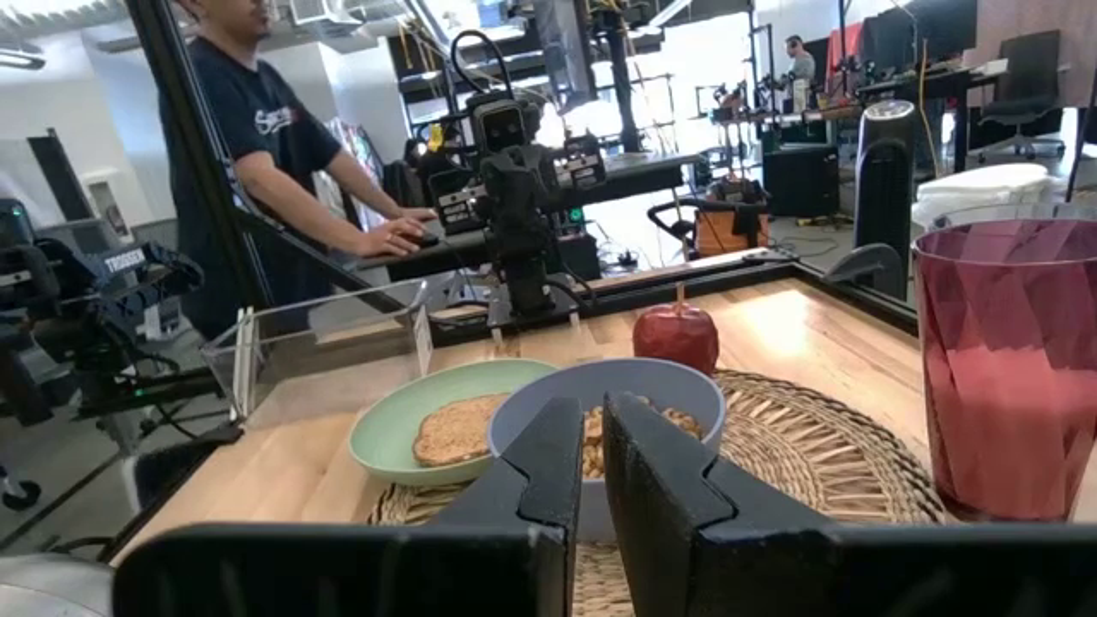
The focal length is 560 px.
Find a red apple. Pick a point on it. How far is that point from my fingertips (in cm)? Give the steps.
Where the fingertips would meet: at (598, 408), depth ~ 10.9 cm
Red apple: at (676, 335), depth ~ 45.8 cm
Forward = object depth - fingertip depth = 45.8 - 10.9 = 34.9 cm
Right of the fingertips ~ 9.7 cm
Down from the fingertips ~ 0.0 cm
Straight-line distance = sqrt(forward**2 + right**2 + down**2) = sqrt(34.9**2 + 9.7**2 + 0.0**2) = 36.2 cm
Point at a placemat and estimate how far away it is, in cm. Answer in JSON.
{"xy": [797, 439], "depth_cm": 41.6}
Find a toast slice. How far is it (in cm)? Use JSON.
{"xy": [451, 443], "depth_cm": 47.3}
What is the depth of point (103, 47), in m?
4.302
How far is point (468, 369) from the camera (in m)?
0.577
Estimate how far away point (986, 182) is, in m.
2.074
